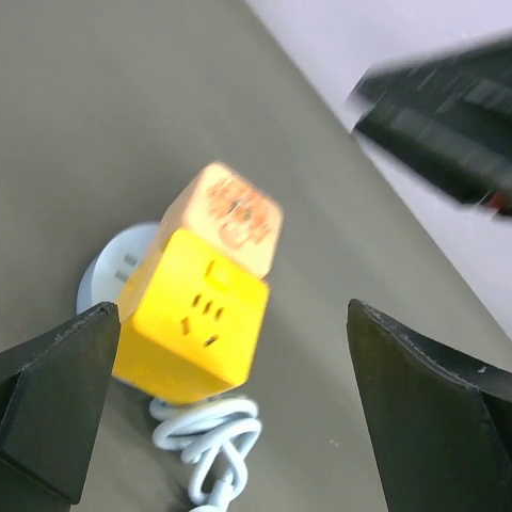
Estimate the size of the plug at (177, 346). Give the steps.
True span ≈ 7.9 cm
Edges: (153, 396), (223, 255)
Span in pixels = √((223 - 153)² + (396 - 255)²) = 157 px
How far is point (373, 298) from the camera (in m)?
0.423
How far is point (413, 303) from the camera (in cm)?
46.2
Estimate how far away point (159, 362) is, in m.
0.185
